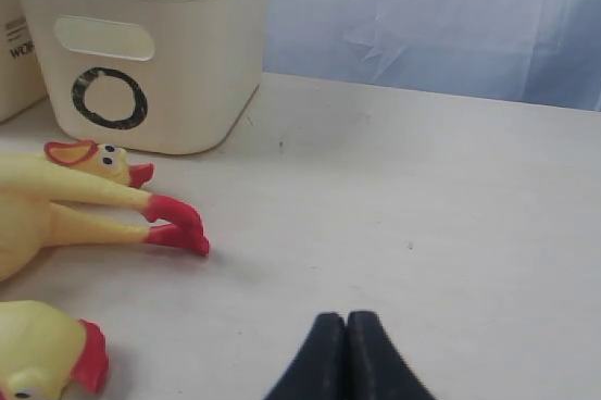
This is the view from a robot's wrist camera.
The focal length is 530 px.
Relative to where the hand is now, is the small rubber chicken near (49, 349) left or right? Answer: The answer is left.
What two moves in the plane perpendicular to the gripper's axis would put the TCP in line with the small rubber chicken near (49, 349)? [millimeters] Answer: Go 148 mm left and 90 mm down.
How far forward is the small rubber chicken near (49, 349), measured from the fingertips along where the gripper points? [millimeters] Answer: 131 mm more.
